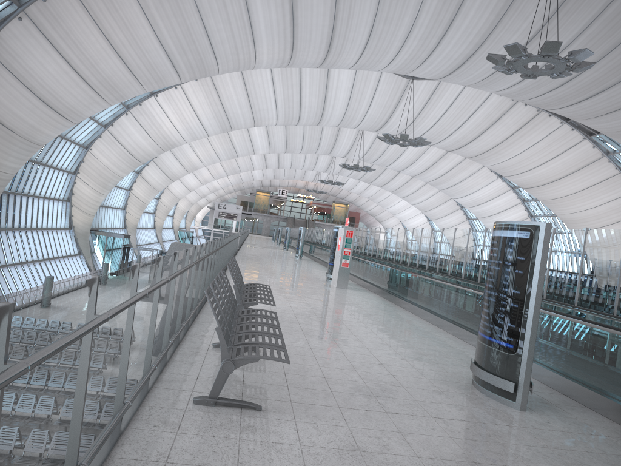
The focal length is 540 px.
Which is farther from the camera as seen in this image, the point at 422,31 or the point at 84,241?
the point at 84,241

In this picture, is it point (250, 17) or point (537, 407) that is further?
point (250, 17)

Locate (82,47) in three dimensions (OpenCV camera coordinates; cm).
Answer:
(-1025, -834, 2414)

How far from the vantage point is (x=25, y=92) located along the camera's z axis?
24788 millimetres

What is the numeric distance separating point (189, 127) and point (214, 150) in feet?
58.4

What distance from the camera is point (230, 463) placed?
3224 millimetres

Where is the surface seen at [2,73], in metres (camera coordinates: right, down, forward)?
(-13.53, -6.98, 23.59)

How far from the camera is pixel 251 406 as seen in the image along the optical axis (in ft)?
13.8

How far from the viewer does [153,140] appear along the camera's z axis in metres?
44.1

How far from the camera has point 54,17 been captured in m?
22.6

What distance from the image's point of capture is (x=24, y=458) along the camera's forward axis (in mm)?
2101

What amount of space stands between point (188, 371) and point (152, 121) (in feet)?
131

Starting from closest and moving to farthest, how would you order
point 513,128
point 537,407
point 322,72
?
point 537,407
point 322,72
point 513,128

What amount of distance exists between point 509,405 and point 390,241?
16.2 m

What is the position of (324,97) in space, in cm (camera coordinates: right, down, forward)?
(110, -1083, 4318)

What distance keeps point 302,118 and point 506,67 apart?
26531 mm

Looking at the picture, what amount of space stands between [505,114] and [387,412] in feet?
139

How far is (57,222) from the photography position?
41.6m

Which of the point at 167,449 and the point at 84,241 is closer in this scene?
the point at 167,449

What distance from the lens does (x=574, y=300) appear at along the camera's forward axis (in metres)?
9.04

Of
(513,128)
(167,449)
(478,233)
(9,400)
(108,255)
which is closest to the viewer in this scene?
(9,400)

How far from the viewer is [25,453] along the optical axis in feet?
6.91

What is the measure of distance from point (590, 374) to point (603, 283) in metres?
2.83
